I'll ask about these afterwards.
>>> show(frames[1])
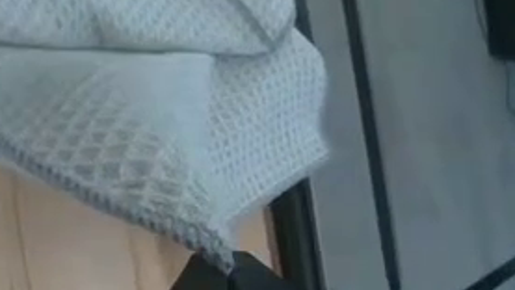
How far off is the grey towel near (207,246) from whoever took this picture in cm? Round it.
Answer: 11 cm
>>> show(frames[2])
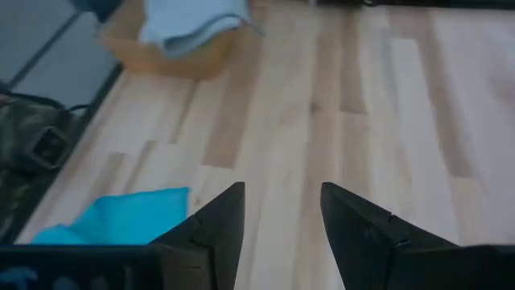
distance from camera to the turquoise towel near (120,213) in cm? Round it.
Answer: 31 cm
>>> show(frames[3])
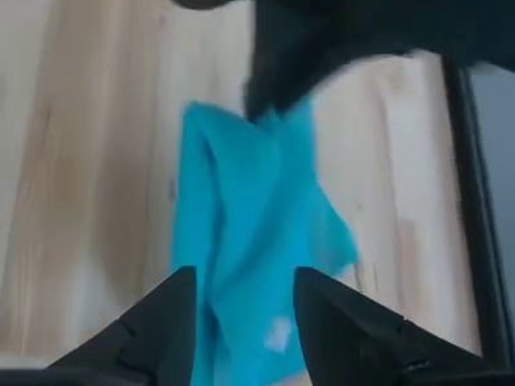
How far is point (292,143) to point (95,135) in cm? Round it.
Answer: 13 cm
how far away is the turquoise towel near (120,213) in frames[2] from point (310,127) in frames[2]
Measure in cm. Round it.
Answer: 27 cm
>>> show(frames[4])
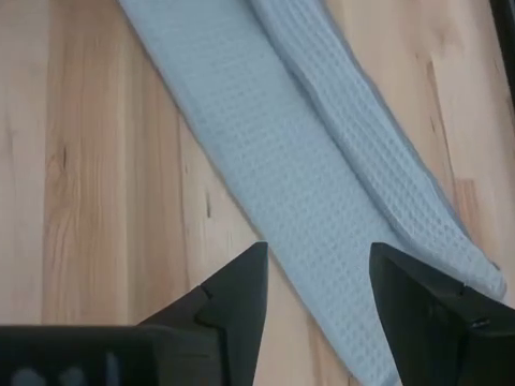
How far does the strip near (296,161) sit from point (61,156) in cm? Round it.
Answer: 15 cm
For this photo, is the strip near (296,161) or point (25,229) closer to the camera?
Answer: point (25,229)
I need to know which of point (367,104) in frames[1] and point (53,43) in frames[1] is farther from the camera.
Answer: point (367,104) in frames[1]
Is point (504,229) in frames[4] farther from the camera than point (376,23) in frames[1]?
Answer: no
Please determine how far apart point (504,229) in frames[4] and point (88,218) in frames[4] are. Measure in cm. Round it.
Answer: 33 cm
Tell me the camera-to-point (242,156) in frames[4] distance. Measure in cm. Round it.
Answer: 25 cm
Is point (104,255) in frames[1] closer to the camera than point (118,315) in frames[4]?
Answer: no
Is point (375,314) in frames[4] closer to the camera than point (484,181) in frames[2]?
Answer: yes
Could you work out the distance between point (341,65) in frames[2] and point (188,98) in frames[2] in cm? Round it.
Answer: 25 cm
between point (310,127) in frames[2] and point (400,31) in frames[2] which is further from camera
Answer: point (400,31) in frames[2]
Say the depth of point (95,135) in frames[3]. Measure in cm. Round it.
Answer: 26 cm
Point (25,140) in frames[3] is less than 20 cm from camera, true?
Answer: no
